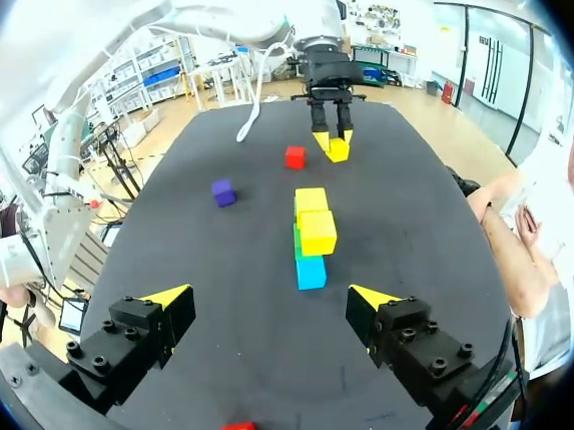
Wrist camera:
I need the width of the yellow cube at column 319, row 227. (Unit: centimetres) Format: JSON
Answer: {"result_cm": 3.1}
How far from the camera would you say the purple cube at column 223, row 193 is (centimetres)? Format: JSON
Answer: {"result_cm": 32.3}
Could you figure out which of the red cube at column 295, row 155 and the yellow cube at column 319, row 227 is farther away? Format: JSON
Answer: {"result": "red cube"}
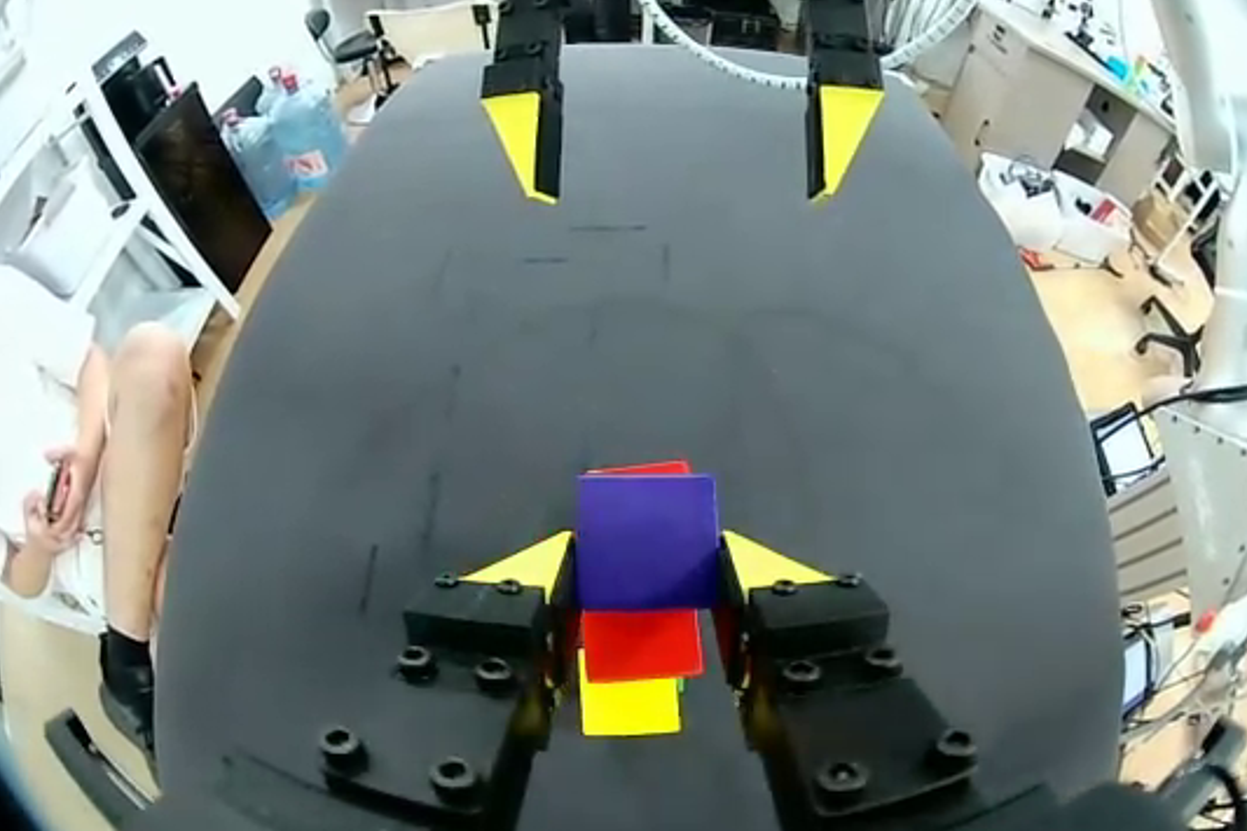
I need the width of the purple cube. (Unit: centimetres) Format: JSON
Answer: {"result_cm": 3.1}
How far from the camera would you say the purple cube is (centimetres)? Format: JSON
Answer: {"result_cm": 10.4}
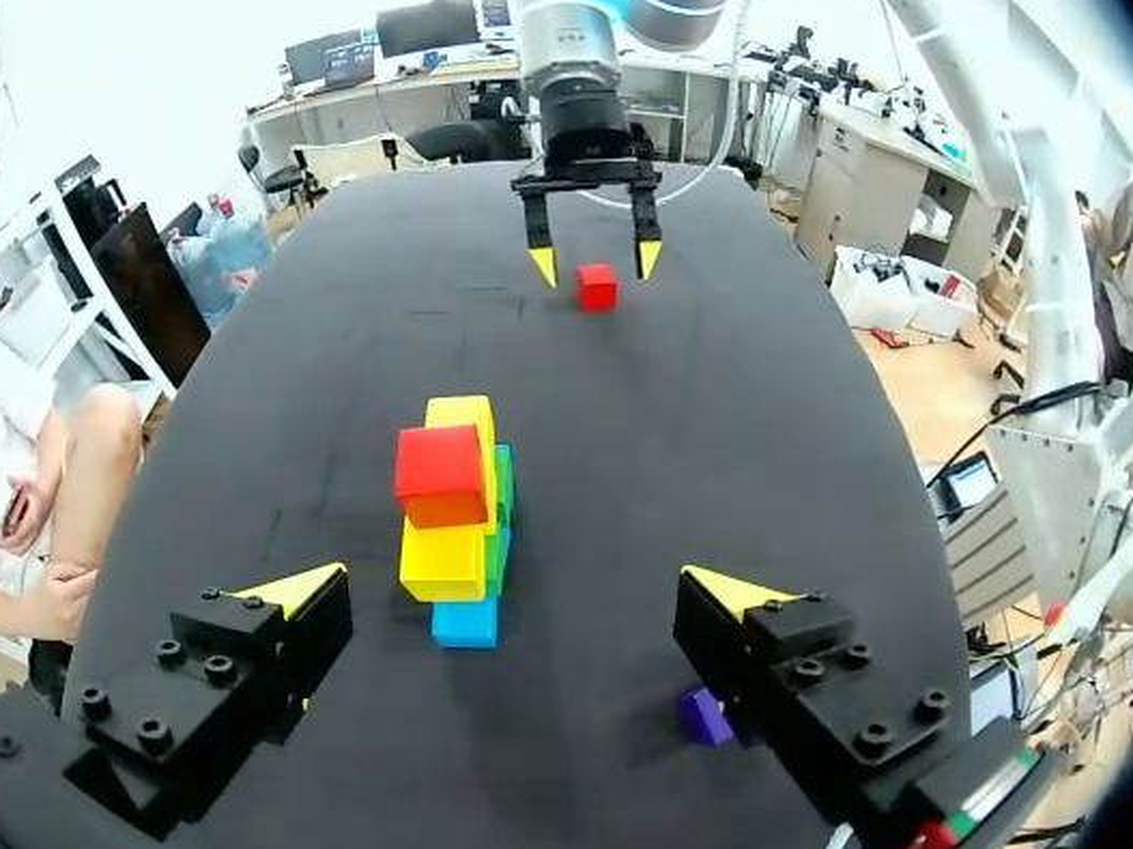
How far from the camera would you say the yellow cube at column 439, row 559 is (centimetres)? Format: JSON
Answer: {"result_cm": 16.7}
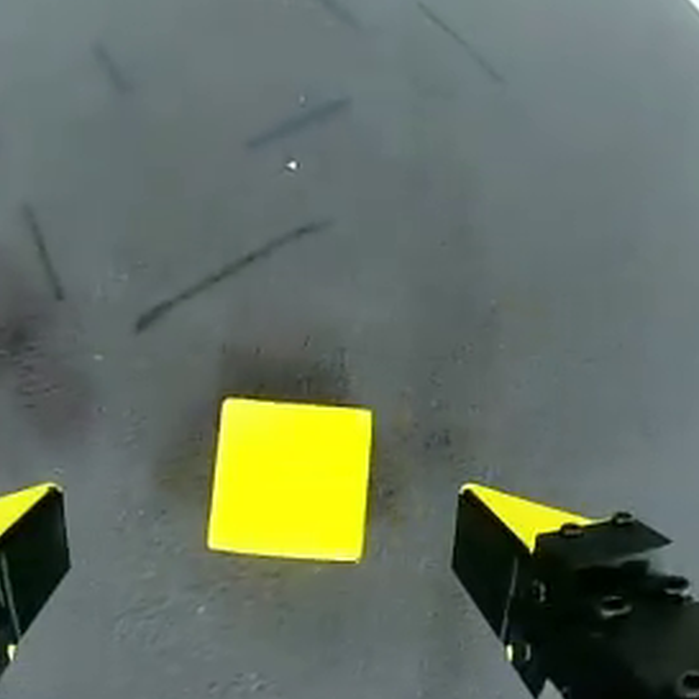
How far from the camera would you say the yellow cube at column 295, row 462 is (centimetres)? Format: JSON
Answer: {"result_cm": 9.9}
